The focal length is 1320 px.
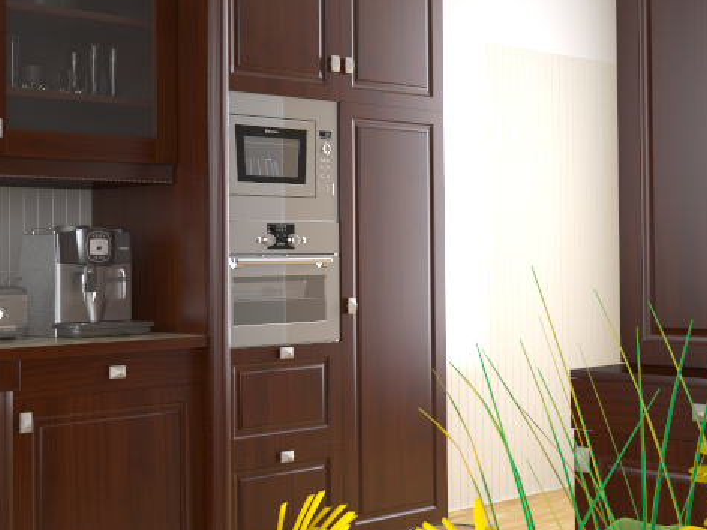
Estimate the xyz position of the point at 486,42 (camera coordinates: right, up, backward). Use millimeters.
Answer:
(564, 948, -5623)

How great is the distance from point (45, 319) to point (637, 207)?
178 cm

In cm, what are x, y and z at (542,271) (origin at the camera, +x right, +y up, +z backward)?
(84, -3, -589)

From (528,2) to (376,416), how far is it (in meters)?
2.35

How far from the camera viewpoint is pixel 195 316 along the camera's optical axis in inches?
152

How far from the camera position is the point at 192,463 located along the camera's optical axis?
3792 millimetres

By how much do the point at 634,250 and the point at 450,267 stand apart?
8.56ft

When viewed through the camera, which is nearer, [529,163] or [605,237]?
[529,163]

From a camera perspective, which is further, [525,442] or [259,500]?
[525,442]

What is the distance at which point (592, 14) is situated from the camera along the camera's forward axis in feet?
20.3

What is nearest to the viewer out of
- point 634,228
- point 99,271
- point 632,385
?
point 632,385

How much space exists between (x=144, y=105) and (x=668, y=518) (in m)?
1.97

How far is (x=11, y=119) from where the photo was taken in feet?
11.5

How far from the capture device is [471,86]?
5552mm

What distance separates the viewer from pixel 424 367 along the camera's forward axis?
449 cm

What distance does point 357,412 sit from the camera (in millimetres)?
4271

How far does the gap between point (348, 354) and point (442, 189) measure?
71 centimetres

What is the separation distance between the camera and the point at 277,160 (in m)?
4.04

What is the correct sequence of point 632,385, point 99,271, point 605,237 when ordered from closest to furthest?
point 632,385 → point 99,271 → point 605,237

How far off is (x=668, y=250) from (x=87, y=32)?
1777mm

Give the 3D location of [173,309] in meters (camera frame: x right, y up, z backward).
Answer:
(-0.54, -0.13, -3.93)

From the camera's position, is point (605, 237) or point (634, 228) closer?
point (634, 228)

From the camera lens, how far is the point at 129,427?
3639mm
